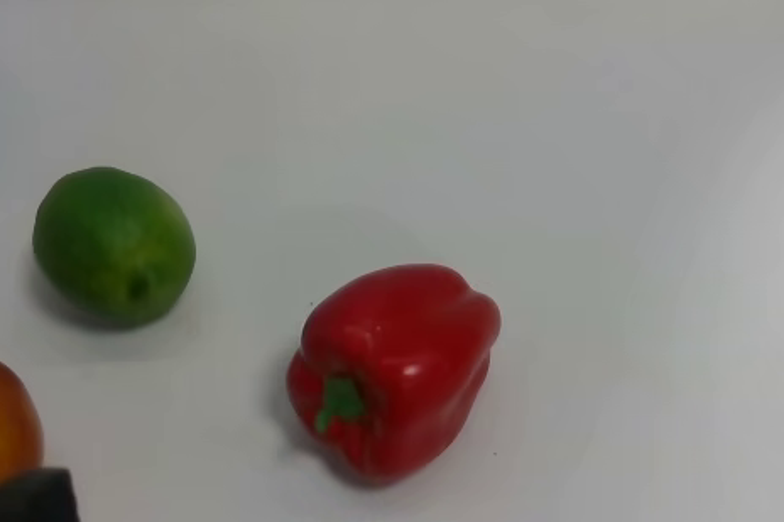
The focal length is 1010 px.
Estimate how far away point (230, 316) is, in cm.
46.6
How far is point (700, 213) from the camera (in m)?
0.517
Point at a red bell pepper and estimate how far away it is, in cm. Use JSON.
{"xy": [386, 374], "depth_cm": 37.1}
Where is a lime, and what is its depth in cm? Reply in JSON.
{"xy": [112, 239], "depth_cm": 42.1}
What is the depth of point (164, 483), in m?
0.410
